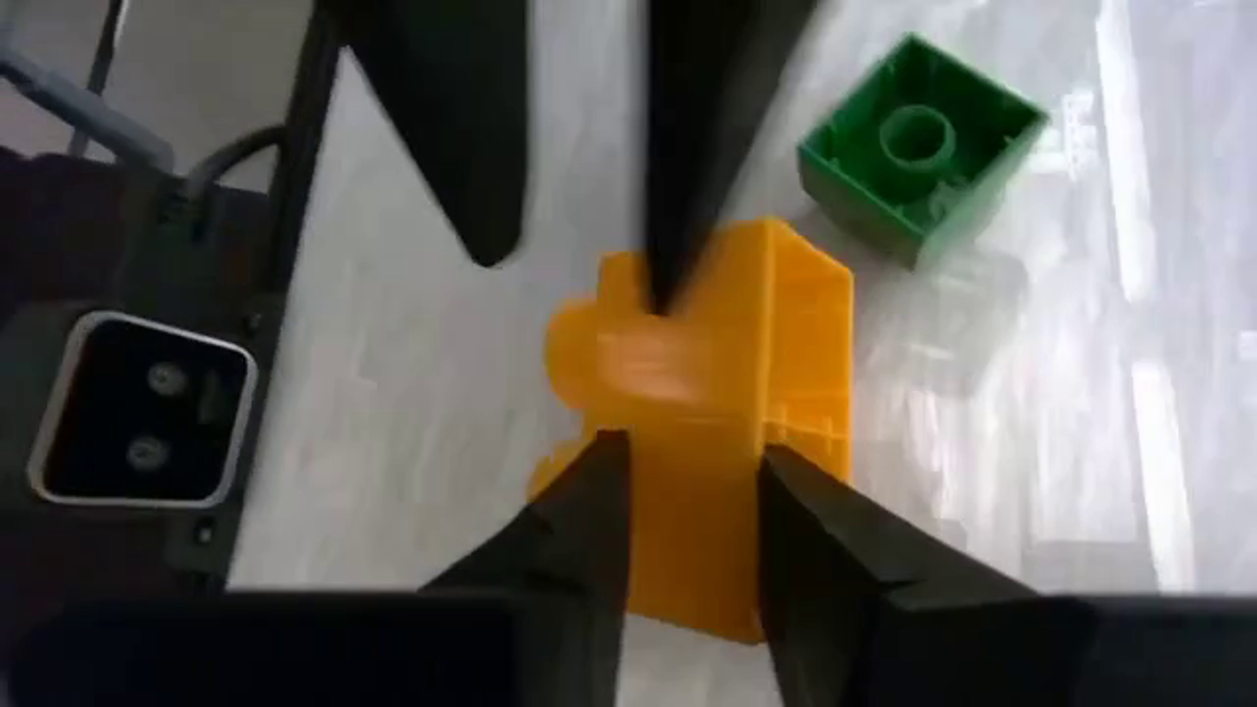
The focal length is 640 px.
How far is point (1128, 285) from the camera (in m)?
0.11
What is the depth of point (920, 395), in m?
0.12
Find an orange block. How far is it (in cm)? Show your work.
Pixel: (717, 376)
Opposite edges: (582, 411), (850, 440)
Apparent size = sqrt((850 - 582)^2 + (440 - 411)^2) = 270 px
True size ≈ 4.3 cm
Depth = focal length * true size / apparent size = 640 * 4.3 / 270 = 10.2 cm
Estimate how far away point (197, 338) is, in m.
0.16
